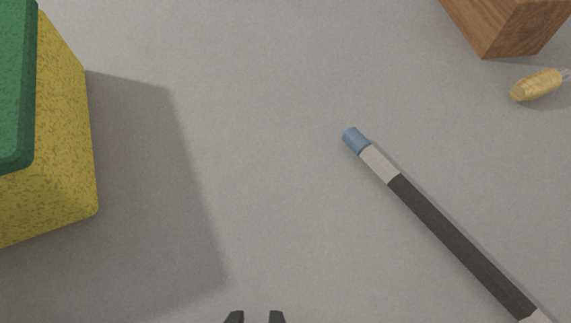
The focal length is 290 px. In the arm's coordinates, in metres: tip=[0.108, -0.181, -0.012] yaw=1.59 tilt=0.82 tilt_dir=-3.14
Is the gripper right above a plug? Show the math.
Plug: pixel (538, 84)
Going straight down, the gripper lands at: (259, 318)
Gap right in the picture ≈ 0.122 m
Gap up in the picture ≈ 0.091 m
Picture right, in the arm's axes = (cos(yaw), sin(yaw)) = (cos(1.59), sin(1.59)) = (-0.019, 1.000)
Picture up, in the arm's axes = (-sin(yaw), cos(yaw)) = (-1.000, -0.019)
Move = gap right × picture right + gap up × picture up = 0.122 × (-0.019, 1.000) + 0.091 × (-1.000, -0.019) = (-0.093, 0.120) m
Target = tip + move = (0.108, -0.181) + (-0.093, 0.120) = (0.015, -0.061) m
Distance to move = √((-0.093)² + 0.120²) = 0.152 m
Lined up (within 0.02 m)? 0.152 ≥ 0.02, so no
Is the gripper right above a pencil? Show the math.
Pencil: pixel (446, 231)
Going straight down, the gripper lands at: (259, 318)
Gap right in the picture ≈ 0.062 m
Gap up in the picture ≈ 0.025 m
Picture right, in the arm's axes = (cos(yaw), sin(yaw)) = (cos(1.59), sin(1.59)) = (-0.019, 1.000)
Picture up, in the arm's axes = (-sin(yaw), cos(yaw)) = (-1.000, -0.019)
Move = gap right × picture right + gap up × picture up = 0.062 × (-0.019, 1.000) + 0.025 × (-1.000, -0.019) = (-0.026, 0.062) m
Target = tip + move = (0.108, -0.181) + (-0.026, 0.062) = (0.082, -0.119) m
Distance to move = √((-0.026)² + 0.062²) = 0.067 m
Lined up (within 0.02 m)? 0.067 ≥ 0.02, so no
